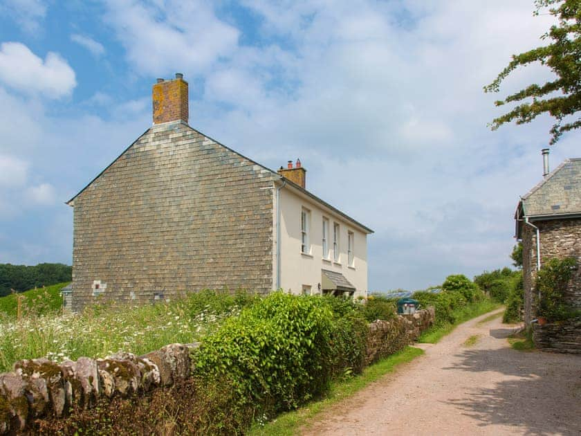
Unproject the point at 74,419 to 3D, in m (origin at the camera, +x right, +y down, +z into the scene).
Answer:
(-2.16, 2.01, 5.08)

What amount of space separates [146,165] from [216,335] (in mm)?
13121

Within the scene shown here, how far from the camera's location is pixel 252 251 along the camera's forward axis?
16875 millimetres

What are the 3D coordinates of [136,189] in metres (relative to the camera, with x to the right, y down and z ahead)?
(-5.89, -1.07, 19.48)

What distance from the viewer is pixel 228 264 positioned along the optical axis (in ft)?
56.6

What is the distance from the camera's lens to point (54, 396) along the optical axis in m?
4.95

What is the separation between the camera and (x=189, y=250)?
59.4ft

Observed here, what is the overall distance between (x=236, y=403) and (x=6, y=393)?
3.38 metres

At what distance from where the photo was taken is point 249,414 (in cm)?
753

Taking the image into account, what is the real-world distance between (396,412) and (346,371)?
251cm

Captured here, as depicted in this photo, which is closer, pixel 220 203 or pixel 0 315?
pixel 0 315

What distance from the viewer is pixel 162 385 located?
254 inches

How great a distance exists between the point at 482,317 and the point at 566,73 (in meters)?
23.7

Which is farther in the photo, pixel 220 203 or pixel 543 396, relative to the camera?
pixel 220 203

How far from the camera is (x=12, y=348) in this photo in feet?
21.1

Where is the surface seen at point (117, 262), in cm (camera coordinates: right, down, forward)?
(-654, 169, 1931)

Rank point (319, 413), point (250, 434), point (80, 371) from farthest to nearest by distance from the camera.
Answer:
point (319, 413)
point (250, 434)
point (80, 371)

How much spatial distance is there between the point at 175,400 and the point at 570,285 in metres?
14.7

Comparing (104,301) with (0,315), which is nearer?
(0,315)

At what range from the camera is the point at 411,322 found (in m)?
18.3

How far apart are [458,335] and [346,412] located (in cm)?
1470

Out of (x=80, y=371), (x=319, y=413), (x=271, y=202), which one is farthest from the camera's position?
(x=271, y=202)

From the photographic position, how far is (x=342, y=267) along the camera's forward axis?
76.1ft
